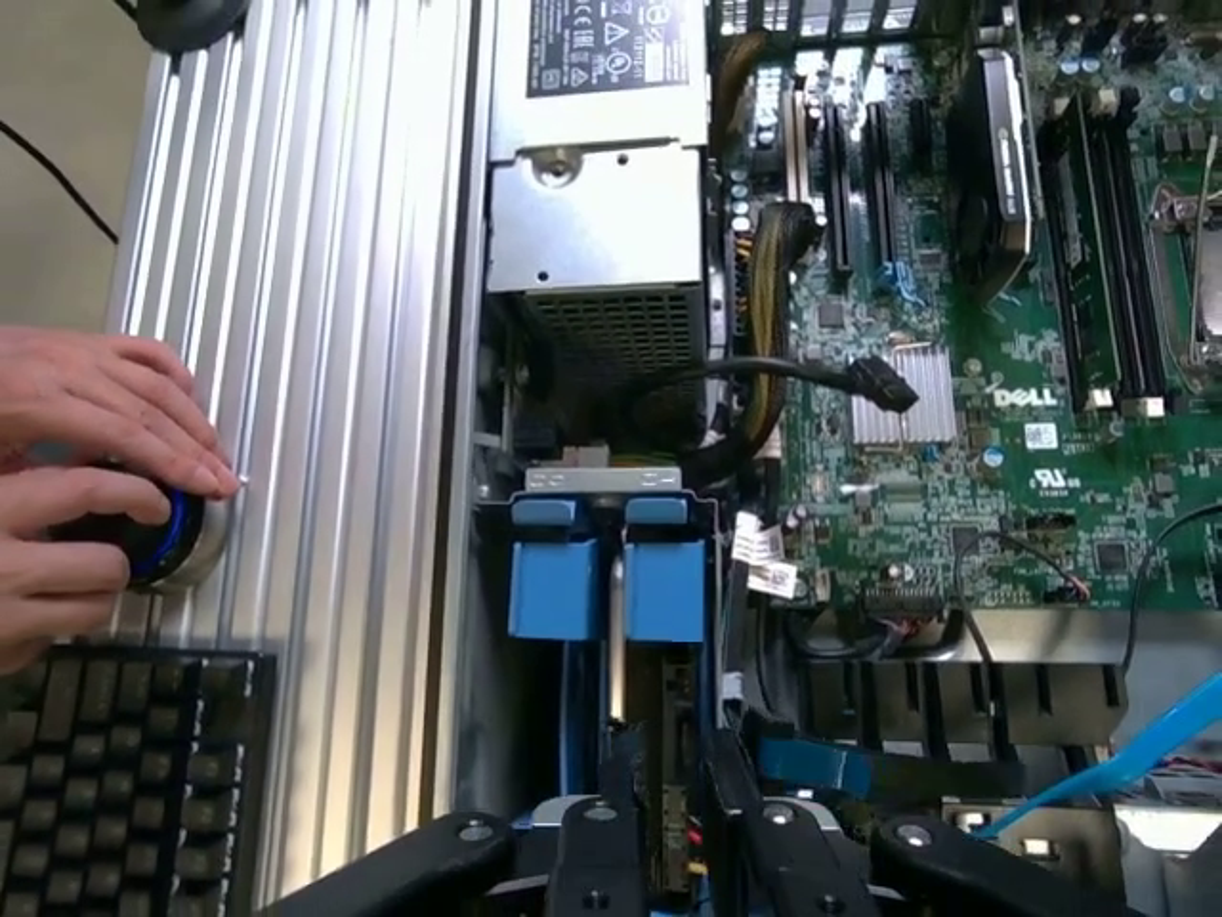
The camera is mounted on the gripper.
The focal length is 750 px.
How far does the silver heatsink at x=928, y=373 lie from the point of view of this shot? Maybe 336 mm.
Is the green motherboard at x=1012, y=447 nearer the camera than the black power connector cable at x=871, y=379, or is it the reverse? The black power connector cable sits closer.
